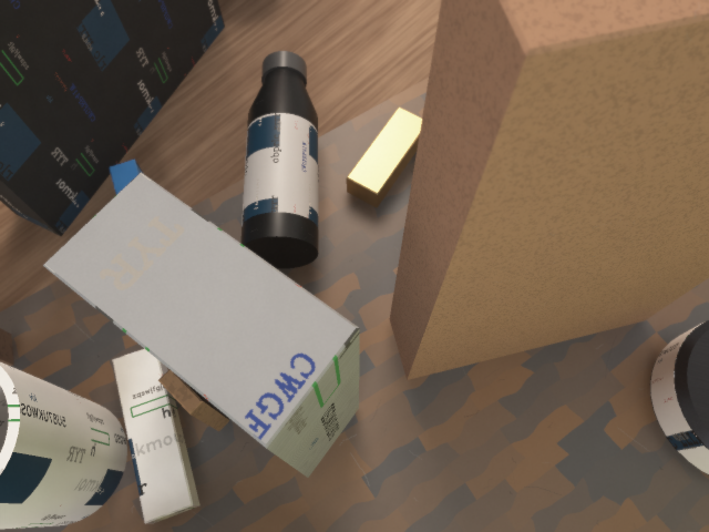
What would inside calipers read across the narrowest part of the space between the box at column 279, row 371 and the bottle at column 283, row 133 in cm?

2.8cm.

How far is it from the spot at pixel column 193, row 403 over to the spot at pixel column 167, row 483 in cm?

5.9cm.

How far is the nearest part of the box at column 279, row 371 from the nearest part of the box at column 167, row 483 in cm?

0.4cm.

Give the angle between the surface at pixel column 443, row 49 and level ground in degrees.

90°.

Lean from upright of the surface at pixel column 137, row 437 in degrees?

90°.

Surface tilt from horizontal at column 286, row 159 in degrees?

14°.

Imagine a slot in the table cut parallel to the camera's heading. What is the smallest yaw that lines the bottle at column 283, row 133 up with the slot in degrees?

1°.

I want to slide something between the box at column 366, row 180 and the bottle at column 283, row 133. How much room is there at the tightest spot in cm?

1.8cm.

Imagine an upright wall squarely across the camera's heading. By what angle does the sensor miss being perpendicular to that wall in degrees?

24°.

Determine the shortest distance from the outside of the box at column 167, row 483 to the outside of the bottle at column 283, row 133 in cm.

6.9cm.

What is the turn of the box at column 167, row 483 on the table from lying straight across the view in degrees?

70°.

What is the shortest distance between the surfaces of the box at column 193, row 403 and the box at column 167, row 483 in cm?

0.8cm.

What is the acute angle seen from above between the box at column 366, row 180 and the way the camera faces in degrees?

33°.

